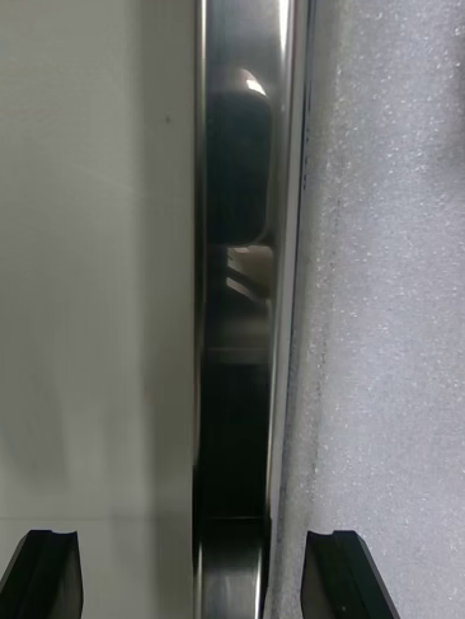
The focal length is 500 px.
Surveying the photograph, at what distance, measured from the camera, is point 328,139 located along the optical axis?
0.09m

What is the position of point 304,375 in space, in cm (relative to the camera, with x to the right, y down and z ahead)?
(1.4, 1.3, 10.4)

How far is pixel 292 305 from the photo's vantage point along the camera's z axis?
0.315ft

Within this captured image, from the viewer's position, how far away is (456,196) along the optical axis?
0.308 feet

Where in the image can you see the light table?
[41,214]

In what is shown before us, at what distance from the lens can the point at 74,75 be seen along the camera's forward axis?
0.273 ft

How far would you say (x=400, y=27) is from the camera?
0.275 feet

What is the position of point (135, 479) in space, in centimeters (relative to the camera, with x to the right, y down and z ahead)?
(-2.2, 3.8, 11.2)

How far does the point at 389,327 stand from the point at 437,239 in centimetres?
1.9

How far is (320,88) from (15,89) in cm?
5.2

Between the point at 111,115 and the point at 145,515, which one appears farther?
the point at 145,515

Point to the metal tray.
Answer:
(238, 214)

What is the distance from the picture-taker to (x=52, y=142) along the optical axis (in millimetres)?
86

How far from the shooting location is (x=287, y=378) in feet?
0.32

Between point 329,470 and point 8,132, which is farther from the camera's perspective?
point 329,470

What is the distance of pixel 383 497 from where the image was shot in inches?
4.57

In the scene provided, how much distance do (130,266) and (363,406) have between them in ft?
0.18
